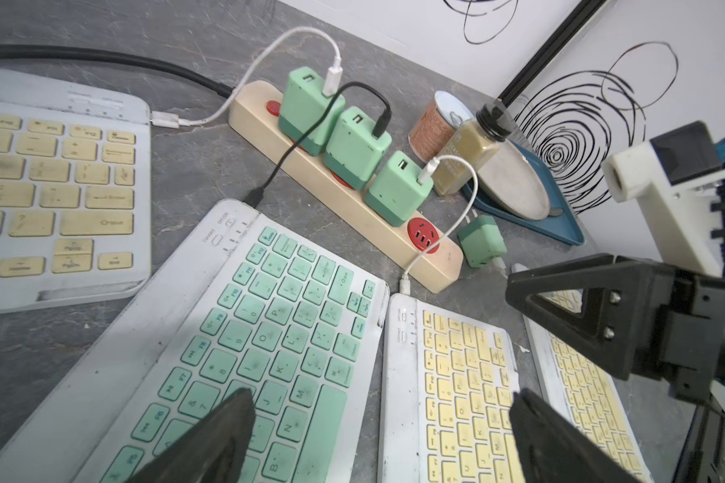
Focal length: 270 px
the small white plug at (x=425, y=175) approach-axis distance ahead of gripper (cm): 14.4
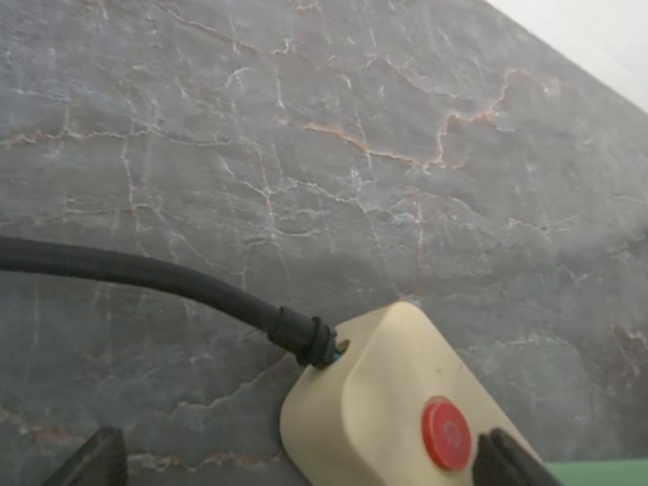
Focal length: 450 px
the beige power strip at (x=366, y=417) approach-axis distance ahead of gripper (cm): 0.8
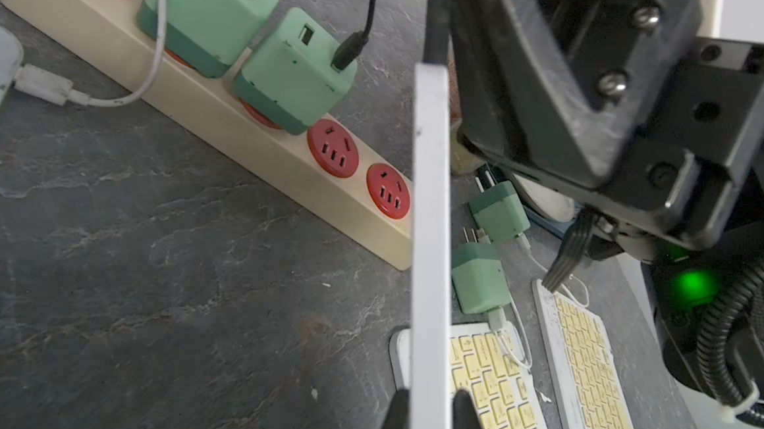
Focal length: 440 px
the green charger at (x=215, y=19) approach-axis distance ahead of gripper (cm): 12.9
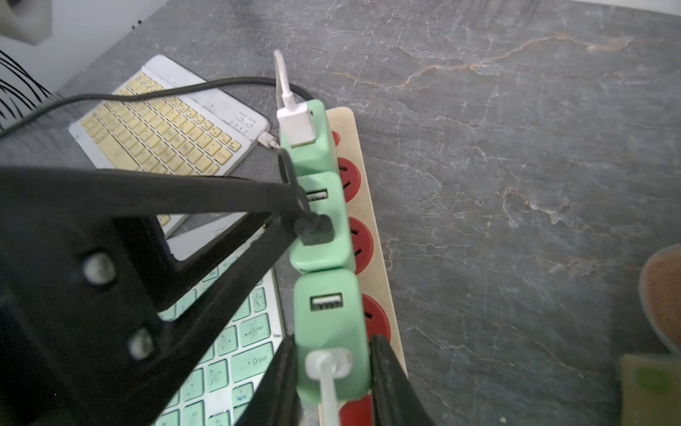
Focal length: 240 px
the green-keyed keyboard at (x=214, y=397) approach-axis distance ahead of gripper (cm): 2.2
